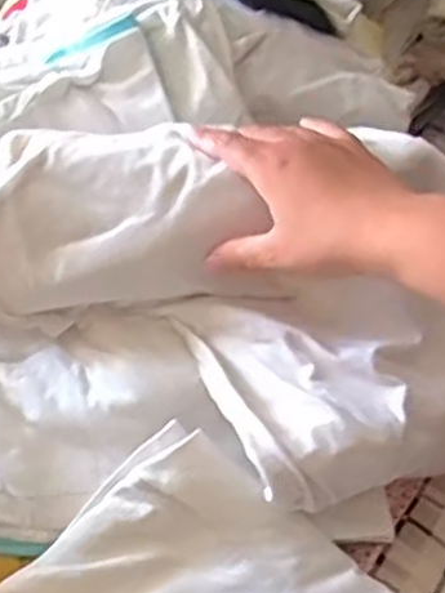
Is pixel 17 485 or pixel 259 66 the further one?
pixel 259 66

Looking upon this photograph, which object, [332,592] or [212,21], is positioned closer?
[332,592]

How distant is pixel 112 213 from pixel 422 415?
21.3cm

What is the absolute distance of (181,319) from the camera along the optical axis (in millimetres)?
527

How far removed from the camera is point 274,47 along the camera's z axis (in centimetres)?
62.3

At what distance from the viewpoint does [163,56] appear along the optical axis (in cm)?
60.0

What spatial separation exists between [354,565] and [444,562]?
0.235 feet

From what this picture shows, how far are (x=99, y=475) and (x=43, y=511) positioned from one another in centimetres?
4.0

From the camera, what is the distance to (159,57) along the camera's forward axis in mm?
600

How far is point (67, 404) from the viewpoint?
512 mm

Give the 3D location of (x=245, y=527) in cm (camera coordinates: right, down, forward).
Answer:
(1.3, 13.8, 49.6)

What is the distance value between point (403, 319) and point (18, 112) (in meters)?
0.292

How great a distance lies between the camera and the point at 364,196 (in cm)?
43.2

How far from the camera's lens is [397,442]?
0.470 meters

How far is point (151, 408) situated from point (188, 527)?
0.250ft

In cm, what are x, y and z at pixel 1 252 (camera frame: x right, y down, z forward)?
(-13.1, -2.6, 49.5)

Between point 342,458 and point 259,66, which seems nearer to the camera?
point 342,458

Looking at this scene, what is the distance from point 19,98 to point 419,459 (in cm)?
35.7

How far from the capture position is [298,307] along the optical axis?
53.7 cm

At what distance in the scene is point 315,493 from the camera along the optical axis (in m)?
0.462

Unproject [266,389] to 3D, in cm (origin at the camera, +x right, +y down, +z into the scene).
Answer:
(2.5, 5.5, 48.9)
